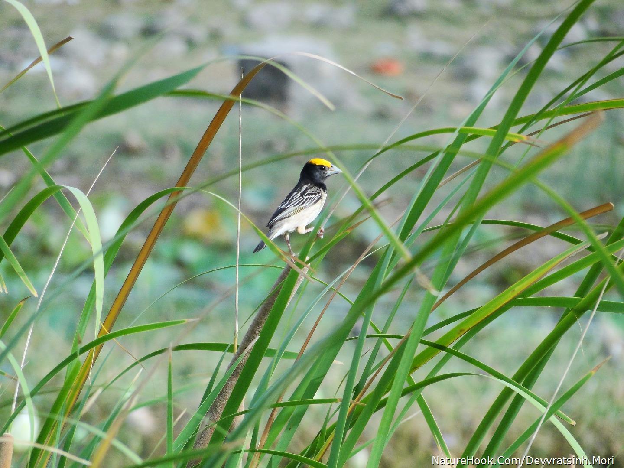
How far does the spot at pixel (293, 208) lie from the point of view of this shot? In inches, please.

roughly 34.1 in

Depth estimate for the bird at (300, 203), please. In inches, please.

roughly 34.4 in

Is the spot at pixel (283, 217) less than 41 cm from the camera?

no

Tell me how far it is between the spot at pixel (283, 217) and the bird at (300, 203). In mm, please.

roughly 28 mm

